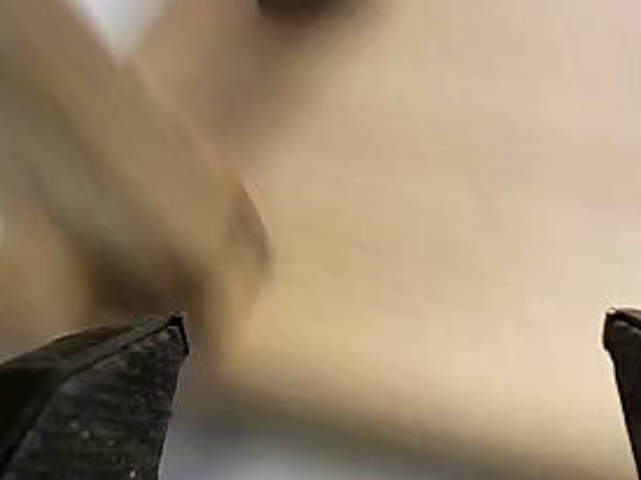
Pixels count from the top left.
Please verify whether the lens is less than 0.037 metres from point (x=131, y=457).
no
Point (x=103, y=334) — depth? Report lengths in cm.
Looks like 9.4 centimetres.
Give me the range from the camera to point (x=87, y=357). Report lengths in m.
Looks like 0.078 metres.
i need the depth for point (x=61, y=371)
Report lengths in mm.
Close to 72 millimetres.
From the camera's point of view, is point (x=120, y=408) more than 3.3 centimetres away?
yes
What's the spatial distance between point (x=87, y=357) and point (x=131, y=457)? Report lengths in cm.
My estimate is 1.5 centimetres.
